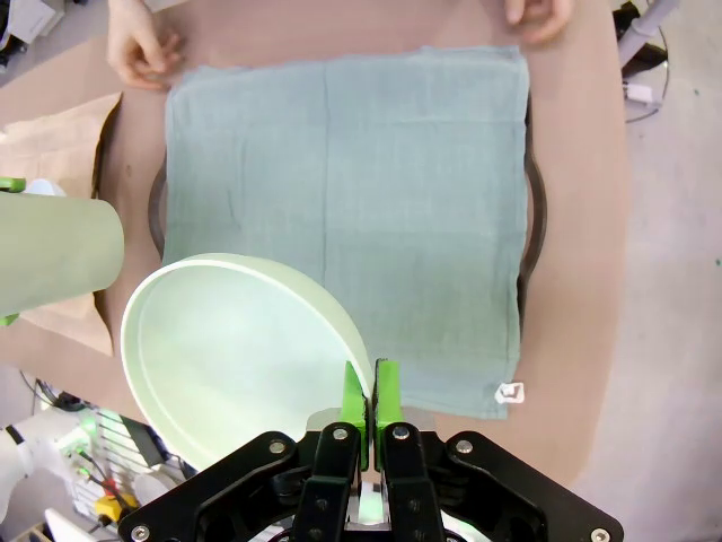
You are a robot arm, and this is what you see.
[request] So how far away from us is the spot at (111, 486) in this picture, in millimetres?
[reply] Its depth is about 709 millimetres.
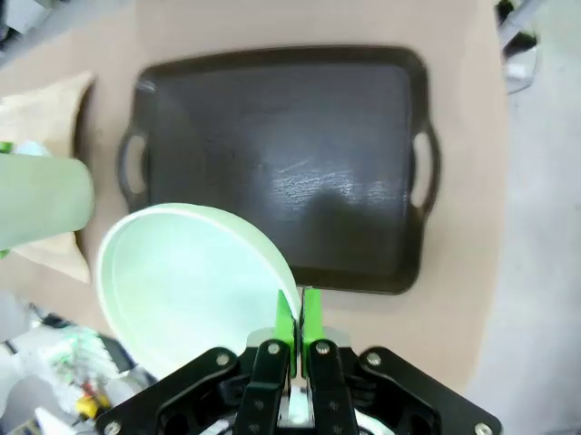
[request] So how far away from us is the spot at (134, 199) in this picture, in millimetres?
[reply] Its depth is about 440 millimetres.
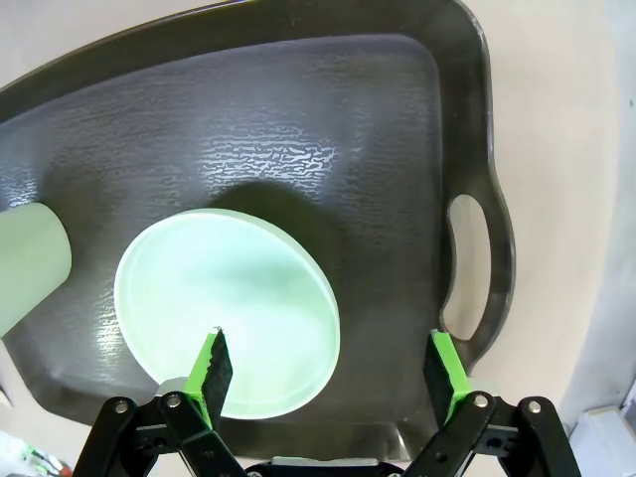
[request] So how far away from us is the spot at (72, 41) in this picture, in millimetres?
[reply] Its depth is about 170 millimetres.
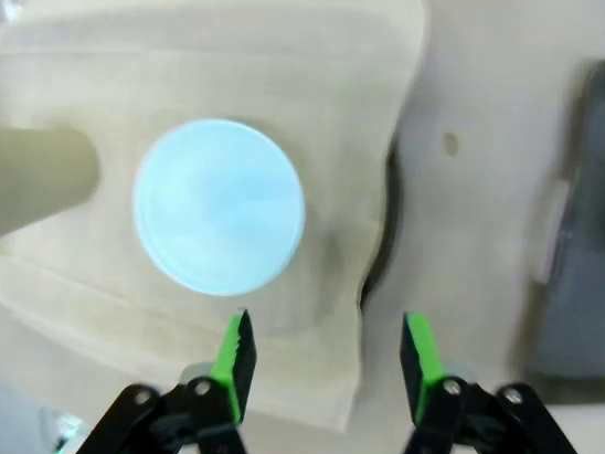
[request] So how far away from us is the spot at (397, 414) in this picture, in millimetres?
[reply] Its depth is about 327 millimetres.
